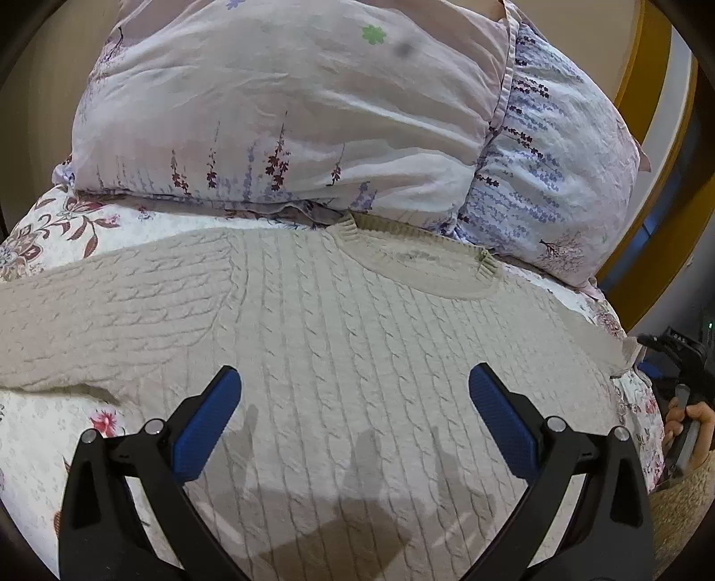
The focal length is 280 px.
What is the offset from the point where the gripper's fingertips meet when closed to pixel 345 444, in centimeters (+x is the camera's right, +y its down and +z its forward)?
(-0.6, 5.2, 0.8)

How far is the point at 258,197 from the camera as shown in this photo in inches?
10.03

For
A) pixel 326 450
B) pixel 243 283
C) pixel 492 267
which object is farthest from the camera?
pixel 492 267

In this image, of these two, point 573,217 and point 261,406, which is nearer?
point 261,406

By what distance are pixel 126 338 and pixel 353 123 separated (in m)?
0.245

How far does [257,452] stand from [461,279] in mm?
263

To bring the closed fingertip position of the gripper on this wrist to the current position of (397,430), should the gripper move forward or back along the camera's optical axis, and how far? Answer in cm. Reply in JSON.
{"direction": "forward", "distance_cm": 2.3}

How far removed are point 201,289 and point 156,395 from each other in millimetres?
87

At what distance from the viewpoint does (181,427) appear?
6.4 cm

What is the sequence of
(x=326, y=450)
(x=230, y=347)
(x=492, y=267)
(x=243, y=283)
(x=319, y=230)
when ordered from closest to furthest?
(x=326, y=450) → (x=230, y=347) → (x=243, y=283) → (x=319, y=230) → (x=492, y=267)

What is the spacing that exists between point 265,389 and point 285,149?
0.643ft

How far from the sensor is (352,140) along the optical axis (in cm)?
22.7

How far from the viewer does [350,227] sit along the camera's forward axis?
281 millimetres

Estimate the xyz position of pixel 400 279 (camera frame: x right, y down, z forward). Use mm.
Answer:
(42, -12, 258)

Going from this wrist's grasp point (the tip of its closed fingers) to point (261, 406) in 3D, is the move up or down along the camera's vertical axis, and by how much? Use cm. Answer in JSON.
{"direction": "down", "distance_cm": 2.9}

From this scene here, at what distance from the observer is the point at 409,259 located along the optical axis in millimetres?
288

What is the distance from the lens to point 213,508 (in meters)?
0.091

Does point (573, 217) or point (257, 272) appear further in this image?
point (573, 217)

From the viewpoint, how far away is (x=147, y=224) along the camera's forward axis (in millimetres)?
212

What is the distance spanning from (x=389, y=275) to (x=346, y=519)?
0.671 ft

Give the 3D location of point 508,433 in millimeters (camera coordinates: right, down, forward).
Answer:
(51, 47, 73)

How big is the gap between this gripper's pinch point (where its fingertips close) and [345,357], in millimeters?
52

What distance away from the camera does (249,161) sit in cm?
21.6

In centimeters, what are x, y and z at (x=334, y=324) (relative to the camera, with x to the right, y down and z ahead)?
(-1.6, 2.3, 19.8)

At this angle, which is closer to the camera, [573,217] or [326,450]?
[326,450]

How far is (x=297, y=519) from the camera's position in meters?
0.101

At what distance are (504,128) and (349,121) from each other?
0.242 meters
